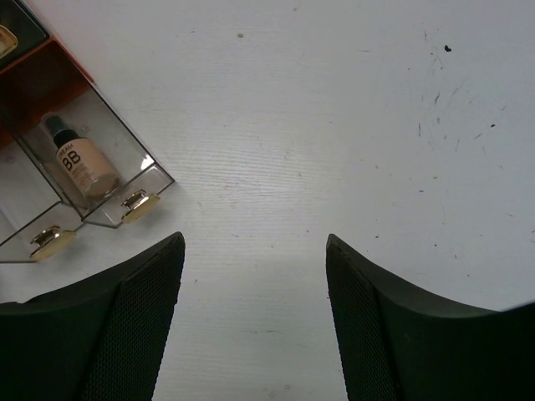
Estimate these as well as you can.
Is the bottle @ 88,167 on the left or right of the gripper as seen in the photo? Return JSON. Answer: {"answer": "left"}
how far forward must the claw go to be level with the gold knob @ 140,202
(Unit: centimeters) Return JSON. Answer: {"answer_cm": 10.4}
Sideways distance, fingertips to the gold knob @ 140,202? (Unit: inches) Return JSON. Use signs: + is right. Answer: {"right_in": -4.3}
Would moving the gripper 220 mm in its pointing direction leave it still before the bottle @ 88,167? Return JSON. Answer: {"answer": false}
